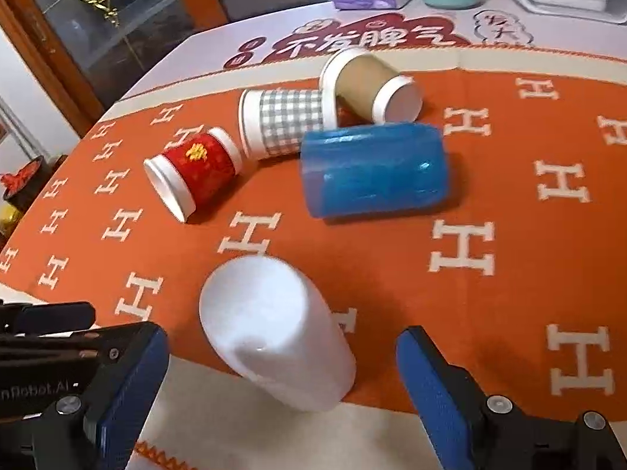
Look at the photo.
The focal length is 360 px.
[request] I'm wondering whether the blue cup at 370,168 is less wide than 5 inches. Answer yes or no.
[reply] Yes.
[request] Camera distance of the red cup at 193,171 in inches? Just the number.
[reply] 12.9
[request] Given the brown cup at 379,94 and the blue cup at 370,168, return the one farther from the camera.
[reply] brown cup
[request] Judging from the image, how far is the red cup at 193,171 from the blue cup at 370,168 in inches? Just the number.
[reply] 6.5
